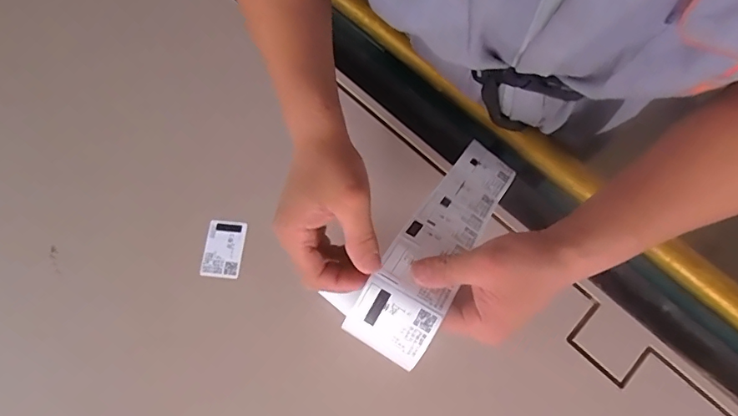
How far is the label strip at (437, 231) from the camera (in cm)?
44.9
